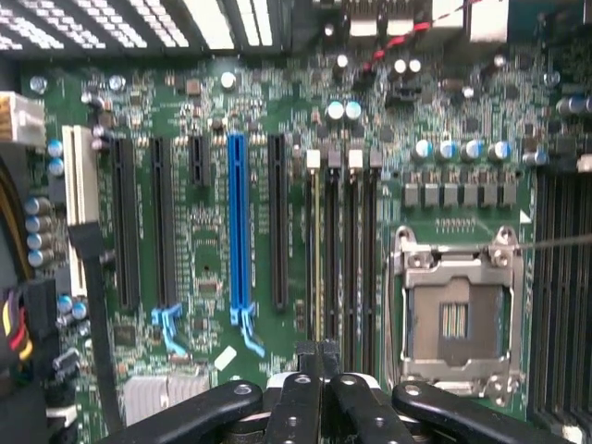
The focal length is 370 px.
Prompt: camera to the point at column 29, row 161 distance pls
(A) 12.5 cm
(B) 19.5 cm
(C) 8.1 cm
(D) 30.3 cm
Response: B

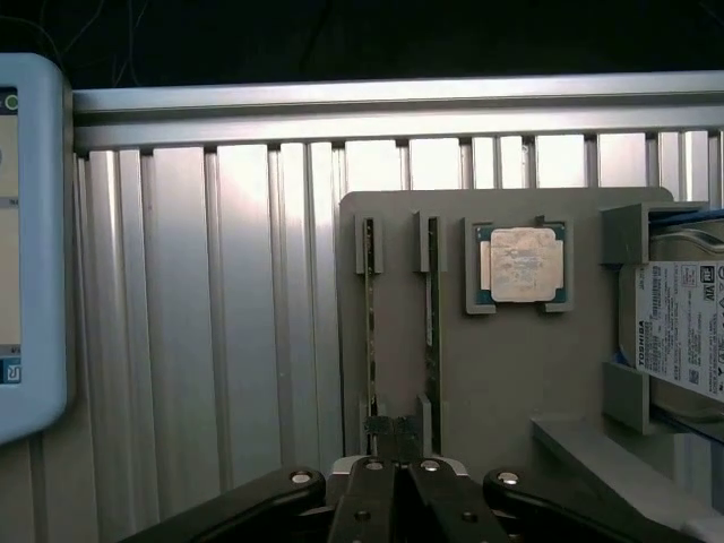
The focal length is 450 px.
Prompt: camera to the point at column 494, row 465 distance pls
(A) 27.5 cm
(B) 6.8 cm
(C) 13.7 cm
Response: A

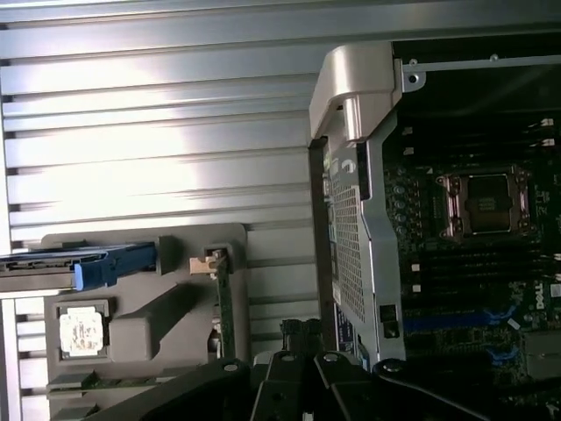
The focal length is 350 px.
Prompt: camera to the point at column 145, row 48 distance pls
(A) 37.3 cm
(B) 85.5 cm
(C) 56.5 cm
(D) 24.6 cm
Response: A

